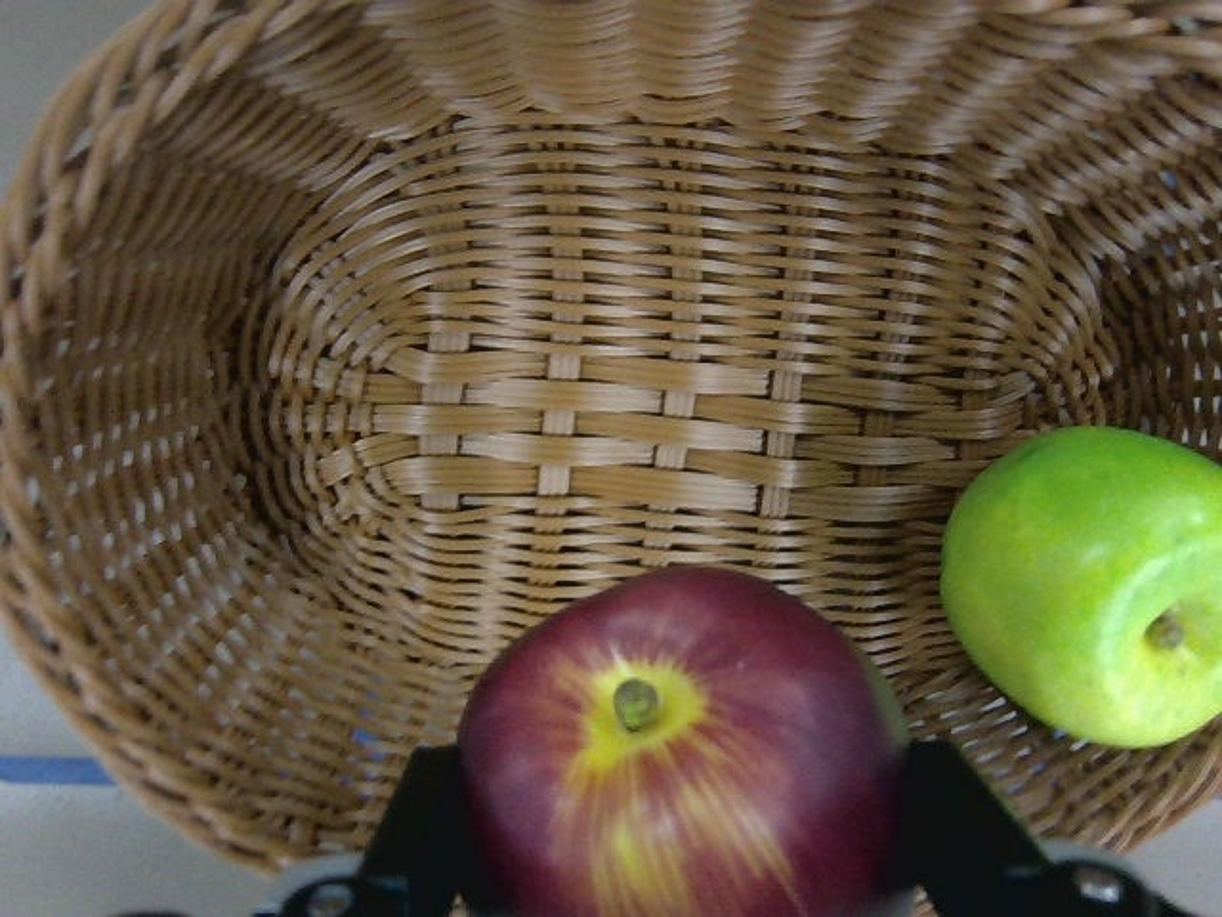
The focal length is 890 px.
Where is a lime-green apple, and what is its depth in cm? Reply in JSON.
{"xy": [1083, 543], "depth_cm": 22.6}
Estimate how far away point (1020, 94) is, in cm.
22.3
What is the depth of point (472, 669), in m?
0.280
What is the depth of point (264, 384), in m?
0.249
